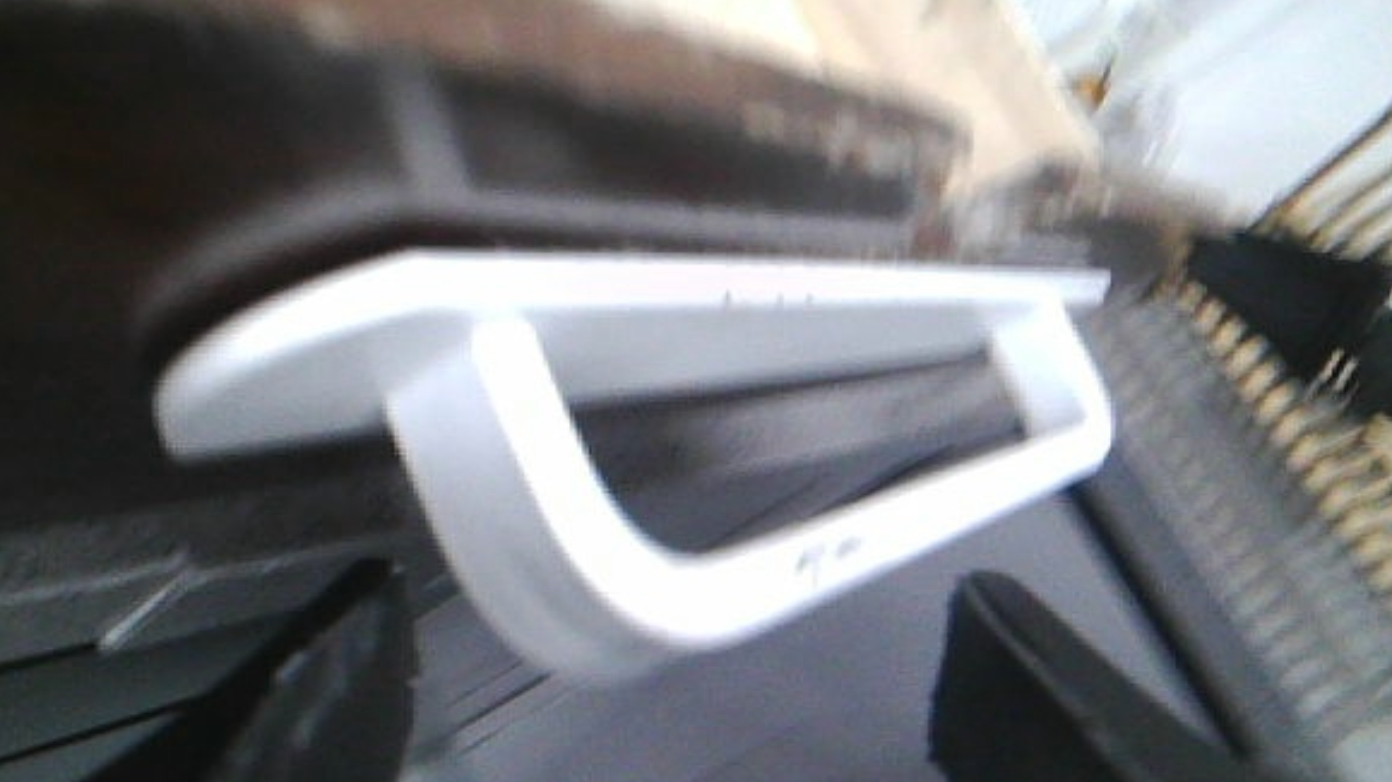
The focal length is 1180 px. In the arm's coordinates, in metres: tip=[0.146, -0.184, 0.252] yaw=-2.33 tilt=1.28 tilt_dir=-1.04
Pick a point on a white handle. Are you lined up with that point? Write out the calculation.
White handle: pixel (450, 347)
Spot straight below the gripper: (685, 650)
Offset right in the image ≈ -0.039 m
Offset up in the image ≈ 0.007 m
Image right, in the arm's axes = (cos(yaw), sin(yaw)) = (cos(-2.33), sin(-2.33)) = (-0.688, -0.725)
Image up, in the arm's axes = (-sin(yaw), cos(yaw)) = (0.725, -0.688)
Move = offset right · image right + offset up · image up = -0.039 · (-0.688, -0.725) + 0.007 · (0.725, -0.688) = (0.032, 0.023) m
Goal = tip + move = (0.146, -0.184) + (0.032, 0.023) = (0.178, -0.161) m
Length of the move = √(0.032² + 0.023²) = 0.039 m
Lined up (within 0.02 m)? 0.039 ≥ 0.02, so no
